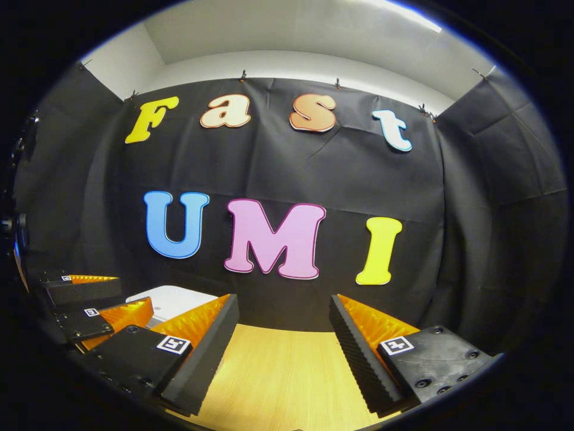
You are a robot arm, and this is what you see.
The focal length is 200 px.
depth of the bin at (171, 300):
37.7 centimeters
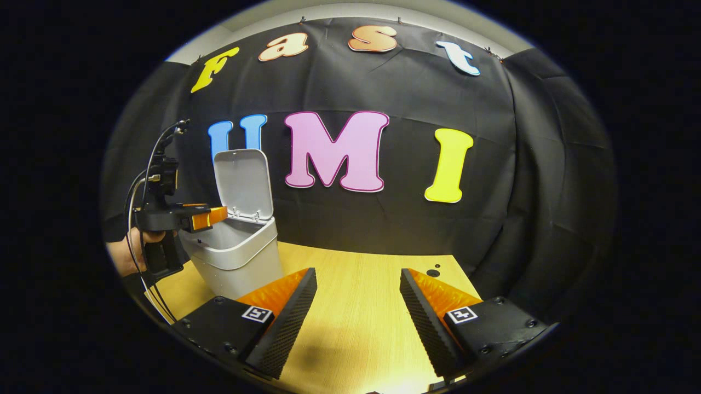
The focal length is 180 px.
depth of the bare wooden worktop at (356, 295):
47.1 centimeters
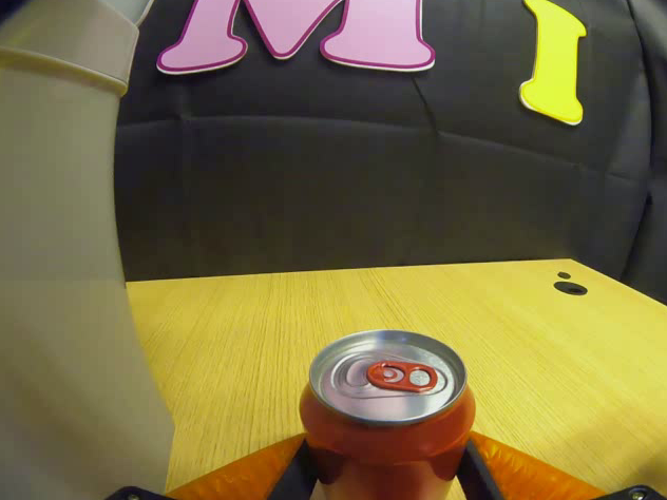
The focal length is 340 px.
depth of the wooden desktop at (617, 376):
21.5 centimeters
